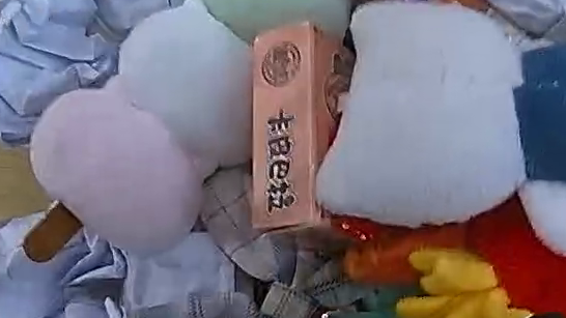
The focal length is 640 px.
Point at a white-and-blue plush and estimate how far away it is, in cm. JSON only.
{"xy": [491, 116], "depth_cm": 13.2}
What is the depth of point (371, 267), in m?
0.162
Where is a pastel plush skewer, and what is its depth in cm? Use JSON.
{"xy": [170, 106], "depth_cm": 18.8}
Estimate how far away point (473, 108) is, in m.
0.133
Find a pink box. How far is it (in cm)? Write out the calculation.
Location: (289, 126)
Edges: (287, 229), (298, 23)
Apparent span = sqrt((298 - 287)^2 + (229 - 23)^2) = 206 px
Physical span: about 5.6 cm
Depth = focal length * physical span / apparent span = 640 * 5.6 / 206 = 17.4 cm
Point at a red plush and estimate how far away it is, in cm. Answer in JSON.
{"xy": [543, 261], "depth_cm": 13.7}
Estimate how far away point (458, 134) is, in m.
0.133
